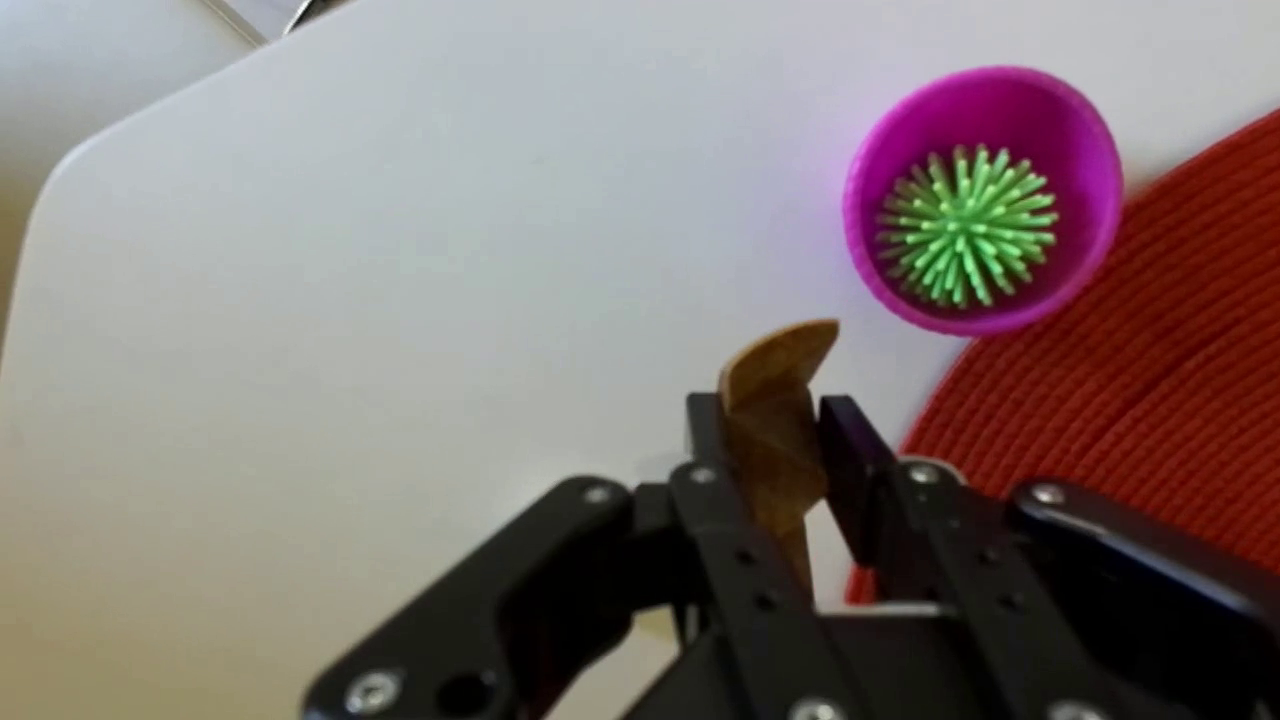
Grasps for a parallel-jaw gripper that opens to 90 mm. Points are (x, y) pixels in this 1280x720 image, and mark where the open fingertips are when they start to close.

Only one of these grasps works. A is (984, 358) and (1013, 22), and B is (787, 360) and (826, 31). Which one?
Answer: A

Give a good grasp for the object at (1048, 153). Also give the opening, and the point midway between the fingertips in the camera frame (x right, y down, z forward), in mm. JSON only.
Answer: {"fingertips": [[913, 353], [980, 29]], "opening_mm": 80, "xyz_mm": [76, -41, 185]}

